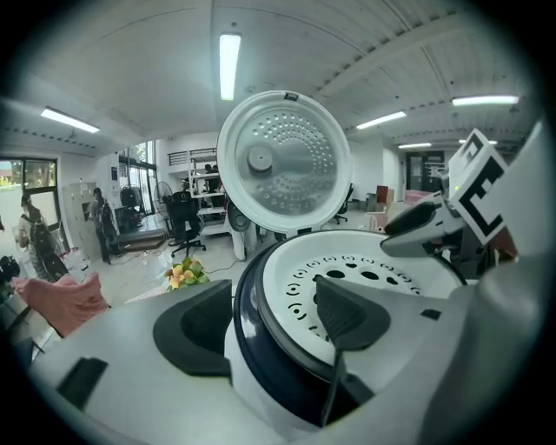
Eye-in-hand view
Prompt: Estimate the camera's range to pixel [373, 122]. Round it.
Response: Estimated at 2.3 m.

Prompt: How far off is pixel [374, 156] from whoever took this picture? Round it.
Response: 4.0 m from the camera.

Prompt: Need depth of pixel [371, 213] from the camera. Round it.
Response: Estimated at 1.3 m.

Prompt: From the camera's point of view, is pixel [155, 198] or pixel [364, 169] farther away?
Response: Pixel [364, 169] is more distant.

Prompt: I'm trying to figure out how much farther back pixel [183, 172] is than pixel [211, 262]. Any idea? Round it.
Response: Just about 1.9 m.

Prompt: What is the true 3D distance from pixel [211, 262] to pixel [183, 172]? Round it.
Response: Estimated: 3.6 m.

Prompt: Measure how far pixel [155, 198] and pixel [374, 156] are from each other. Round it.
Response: approx 7.2 m

